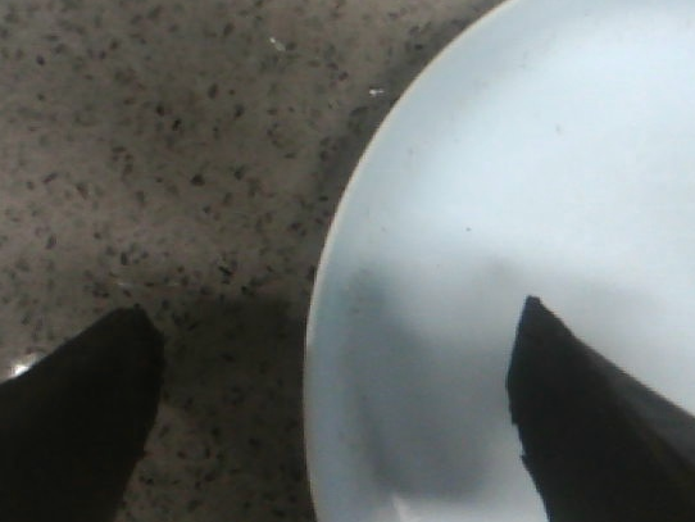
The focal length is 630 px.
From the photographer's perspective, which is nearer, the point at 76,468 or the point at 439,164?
the point at 76,468

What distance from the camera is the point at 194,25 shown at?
14.0cm

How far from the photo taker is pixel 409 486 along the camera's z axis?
146mm

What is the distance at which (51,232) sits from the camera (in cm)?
13.4

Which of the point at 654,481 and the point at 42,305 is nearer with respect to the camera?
the point at 654,481

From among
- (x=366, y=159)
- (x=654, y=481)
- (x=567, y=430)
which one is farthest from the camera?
(x=366, y=159)

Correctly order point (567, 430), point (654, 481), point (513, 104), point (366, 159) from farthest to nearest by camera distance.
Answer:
point (513, 104) → point (366, 159) → point (567, 430) → point (654, 481)

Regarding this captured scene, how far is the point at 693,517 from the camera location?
2.67 inches

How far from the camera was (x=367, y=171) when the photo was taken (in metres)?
0.12

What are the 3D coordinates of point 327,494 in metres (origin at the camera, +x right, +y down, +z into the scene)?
(-0.004, 0.045, 0.125)

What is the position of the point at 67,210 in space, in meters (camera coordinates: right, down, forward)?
(-0.060, -0.011, 0.135)

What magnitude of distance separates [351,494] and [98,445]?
2.23 inches

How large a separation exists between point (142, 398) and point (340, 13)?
9.6 centimetres

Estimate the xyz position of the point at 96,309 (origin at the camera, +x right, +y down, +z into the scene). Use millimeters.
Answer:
(-53, 10, 135)

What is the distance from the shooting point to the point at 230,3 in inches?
5.59

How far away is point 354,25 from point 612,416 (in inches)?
4.10

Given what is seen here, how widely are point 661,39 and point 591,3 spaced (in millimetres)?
27

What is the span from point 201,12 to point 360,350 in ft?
0.28

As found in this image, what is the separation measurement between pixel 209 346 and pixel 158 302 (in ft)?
0.05

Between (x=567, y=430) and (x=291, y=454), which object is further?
(x=291, y=454)

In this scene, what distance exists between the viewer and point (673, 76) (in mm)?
160

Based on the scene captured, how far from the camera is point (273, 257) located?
142 mm

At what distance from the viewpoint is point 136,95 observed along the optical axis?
0.14 metres
